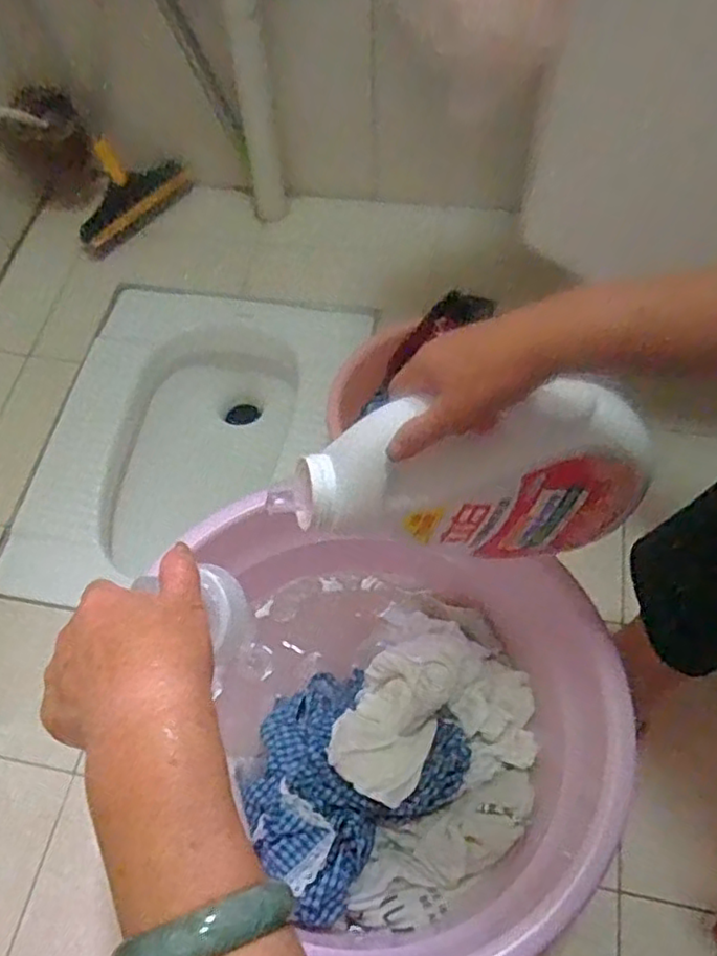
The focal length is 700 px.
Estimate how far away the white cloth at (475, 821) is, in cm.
67.0
